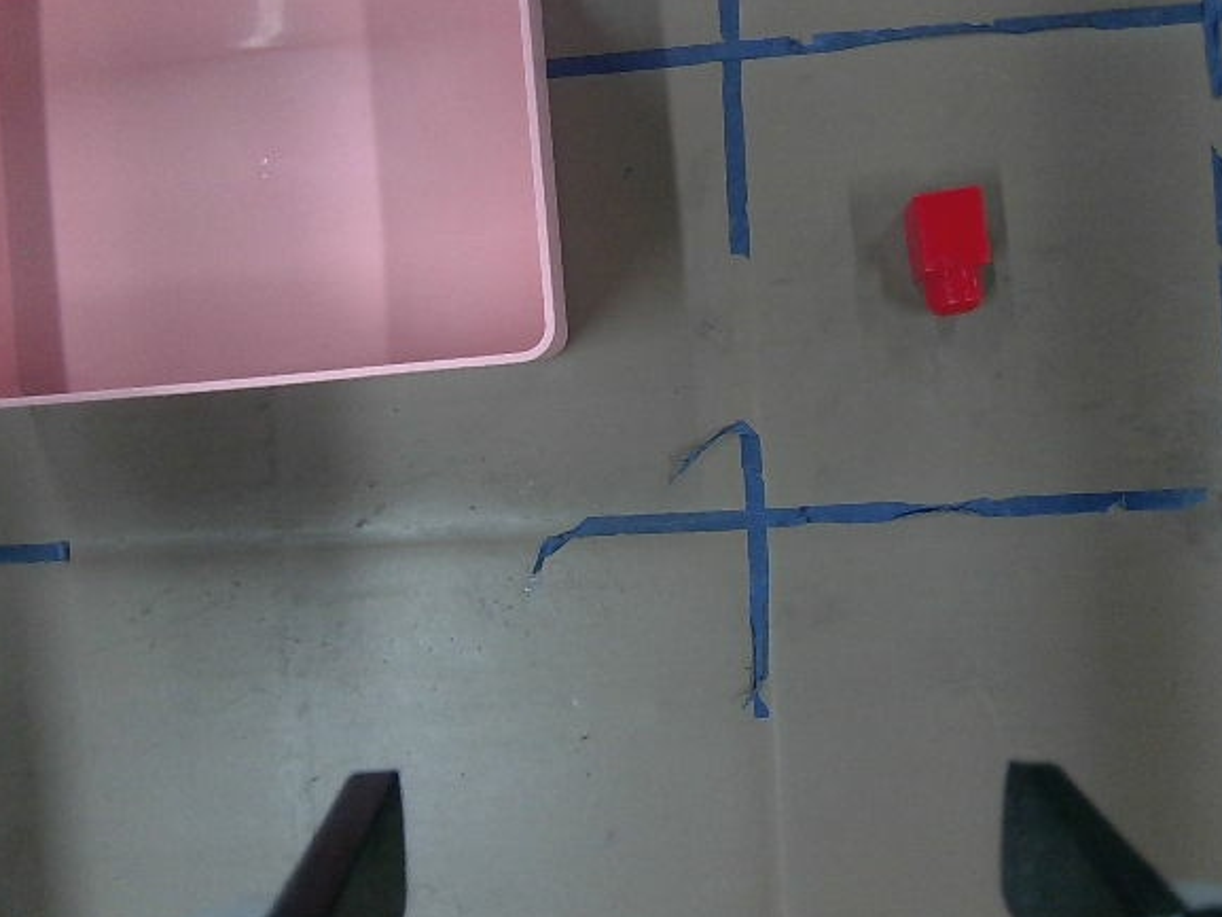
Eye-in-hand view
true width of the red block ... 3.6 cm
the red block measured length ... 5.8 cm
